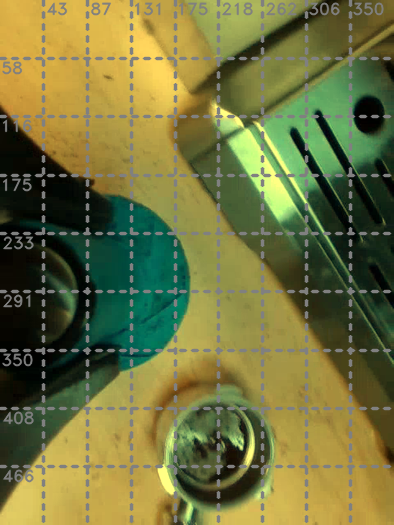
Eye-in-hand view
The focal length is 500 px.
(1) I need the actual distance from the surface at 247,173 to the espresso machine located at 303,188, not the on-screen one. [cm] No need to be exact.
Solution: 3 centimetres
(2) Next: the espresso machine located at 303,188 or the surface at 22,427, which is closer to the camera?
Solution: the surface at 22,427
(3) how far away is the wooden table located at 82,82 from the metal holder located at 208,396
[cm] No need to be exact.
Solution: 18 centimetres
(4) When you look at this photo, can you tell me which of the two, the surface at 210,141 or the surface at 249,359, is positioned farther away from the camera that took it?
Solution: the surface at 249,359
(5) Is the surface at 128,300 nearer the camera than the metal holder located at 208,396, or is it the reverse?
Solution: the surface at 128,300
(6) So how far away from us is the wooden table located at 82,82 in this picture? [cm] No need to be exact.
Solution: 27 centimetres
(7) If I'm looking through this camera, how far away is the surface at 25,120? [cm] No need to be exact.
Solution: 26 centimetres
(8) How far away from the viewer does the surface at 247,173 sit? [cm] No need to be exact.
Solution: 24 centimetres
